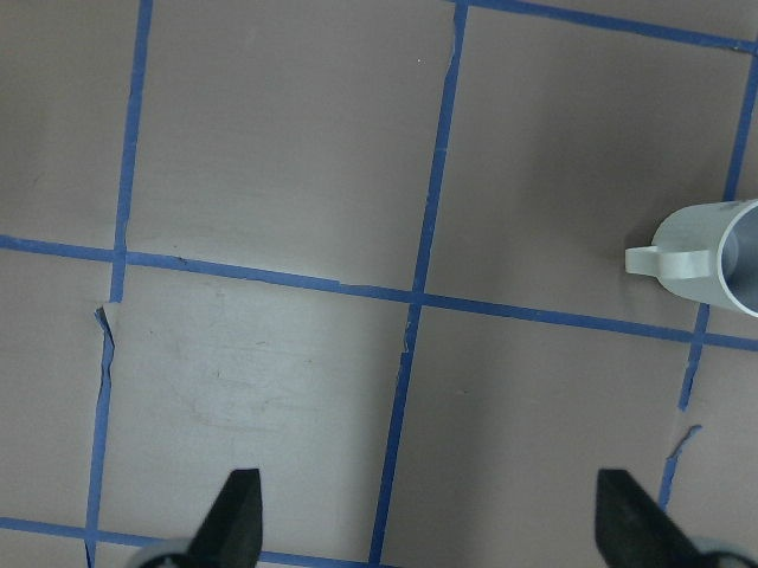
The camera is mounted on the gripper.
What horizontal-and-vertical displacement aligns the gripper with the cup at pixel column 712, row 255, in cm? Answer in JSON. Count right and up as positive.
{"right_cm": 20.5, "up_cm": 5.6}
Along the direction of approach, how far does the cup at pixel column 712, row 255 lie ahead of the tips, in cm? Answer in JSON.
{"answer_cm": 20.6}
